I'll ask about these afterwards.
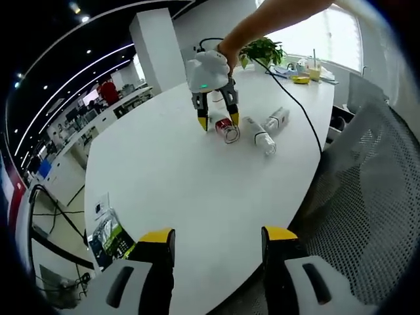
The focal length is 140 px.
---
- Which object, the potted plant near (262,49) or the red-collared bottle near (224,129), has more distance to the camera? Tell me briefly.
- The potted plant is farther.
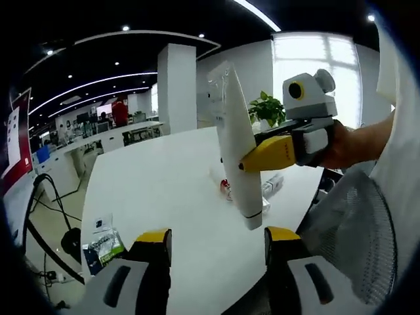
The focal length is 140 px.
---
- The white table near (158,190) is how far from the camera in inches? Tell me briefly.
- Roughly 15.6in.
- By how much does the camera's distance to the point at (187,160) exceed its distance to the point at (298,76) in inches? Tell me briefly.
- The gap is 18.4in.
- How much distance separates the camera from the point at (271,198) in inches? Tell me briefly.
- Estimated at 13.9in.
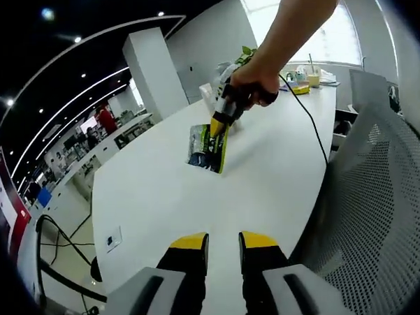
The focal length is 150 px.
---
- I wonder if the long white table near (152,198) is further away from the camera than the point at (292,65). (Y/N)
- N
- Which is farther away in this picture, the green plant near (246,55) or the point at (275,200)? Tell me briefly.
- Looks like the green plant near (246,55).
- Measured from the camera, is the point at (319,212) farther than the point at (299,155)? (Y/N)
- N
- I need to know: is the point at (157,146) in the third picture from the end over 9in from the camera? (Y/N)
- Y
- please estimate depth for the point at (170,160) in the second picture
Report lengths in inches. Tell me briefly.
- It's about 23.6in away.
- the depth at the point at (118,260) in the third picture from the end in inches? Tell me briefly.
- I'd estimate 2.0in.
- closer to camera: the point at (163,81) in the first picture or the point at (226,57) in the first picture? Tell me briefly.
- Should be the point at (226,57) in the first picture.
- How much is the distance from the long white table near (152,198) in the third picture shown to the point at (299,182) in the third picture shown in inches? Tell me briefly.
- approx 13.3in
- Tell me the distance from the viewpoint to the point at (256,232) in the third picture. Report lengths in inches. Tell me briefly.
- Around 7.6in.
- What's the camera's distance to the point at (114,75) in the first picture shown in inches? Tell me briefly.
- Depth: 139.6in.
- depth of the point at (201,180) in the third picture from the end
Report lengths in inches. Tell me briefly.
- About 9.7in from the camera.
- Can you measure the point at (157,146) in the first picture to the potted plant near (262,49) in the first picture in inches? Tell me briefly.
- They're about 38.3in apart.
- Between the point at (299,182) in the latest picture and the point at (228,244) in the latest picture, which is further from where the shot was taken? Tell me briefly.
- That would be the point at (299,182) in the latest picture.
